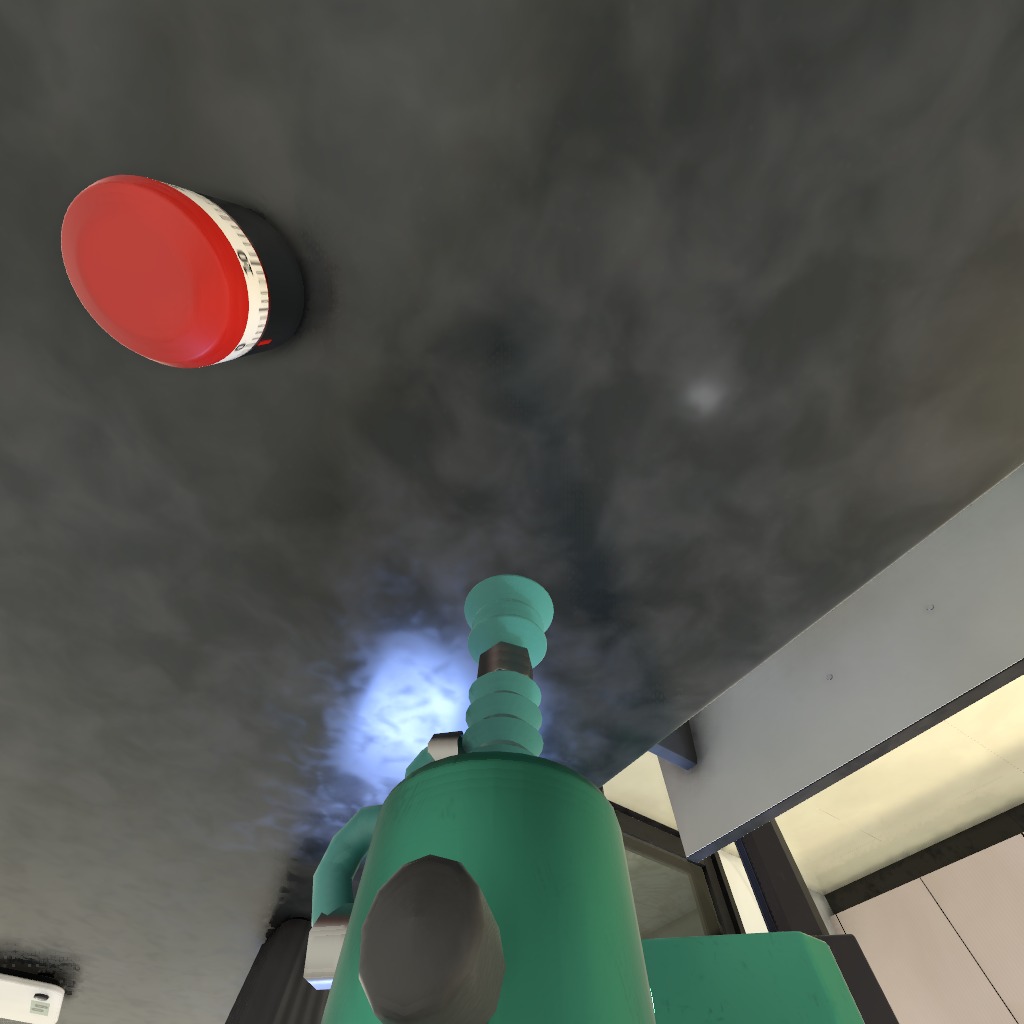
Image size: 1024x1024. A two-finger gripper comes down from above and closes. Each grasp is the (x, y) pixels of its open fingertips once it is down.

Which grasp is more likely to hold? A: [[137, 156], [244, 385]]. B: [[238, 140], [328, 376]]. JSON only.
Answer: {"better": "A", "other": "slips"}

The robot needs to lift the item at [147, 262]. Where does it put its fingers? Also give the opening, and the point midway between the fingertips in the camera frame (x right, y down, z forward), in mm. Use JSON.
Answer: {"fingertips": [[164, 153], [229, 385]], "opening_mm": 83, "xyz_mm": [-127, -94, 177]}

